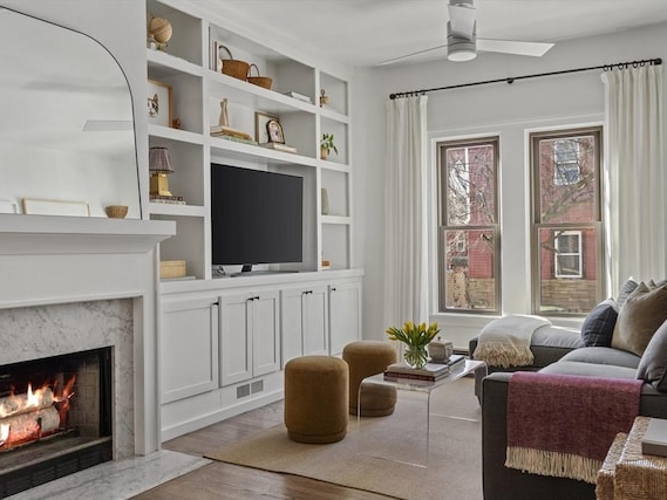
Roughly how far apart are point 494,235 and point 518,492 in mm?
3488

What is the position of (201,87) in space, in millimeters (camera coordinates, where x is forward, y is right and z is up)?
(4324, -892, 1097)

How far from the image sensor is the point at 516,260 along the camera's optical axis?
5.72 meters

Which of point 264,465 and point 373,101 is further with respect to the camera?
point 373,101

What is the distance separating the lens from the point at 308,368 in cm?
375

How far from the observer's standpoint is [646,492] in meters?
1.95

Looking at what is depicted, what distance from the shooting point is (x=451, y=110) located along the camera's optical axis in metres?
5.96

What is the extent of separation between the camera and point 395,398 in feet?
14.9

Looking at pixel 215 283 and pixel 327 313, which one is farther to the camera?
pixel 327 313

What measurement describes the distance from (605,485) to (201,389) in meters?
2.75

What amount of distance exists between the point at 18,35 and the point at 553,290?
454 cm

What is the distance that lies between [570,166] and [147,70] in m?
3.64

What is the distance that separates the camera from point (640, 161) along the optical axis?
200 inches

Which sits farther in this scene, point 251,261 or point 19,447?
point 251,261

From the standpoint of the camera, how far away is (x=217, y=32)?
4.66m

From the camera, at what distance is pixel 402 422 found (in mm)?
4261

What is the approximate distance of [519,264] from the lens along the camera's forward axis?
225 inches

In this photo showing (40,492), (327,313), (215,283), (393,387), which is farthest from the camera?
(327,313)

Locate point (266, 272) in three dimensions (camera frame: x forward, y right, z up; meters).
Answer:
(5.51, -0.57, -0.19)

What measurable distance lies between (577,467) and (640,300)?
1607 millimetres

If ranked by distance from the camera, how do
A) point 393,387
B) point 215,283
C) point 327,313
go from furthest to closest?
point 327,313 > point 215,283 > point 393,387

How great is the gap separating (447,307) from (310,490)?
3332 millimetres

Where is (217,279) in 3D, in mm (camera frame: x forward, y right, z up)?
(4337, -784, -198)
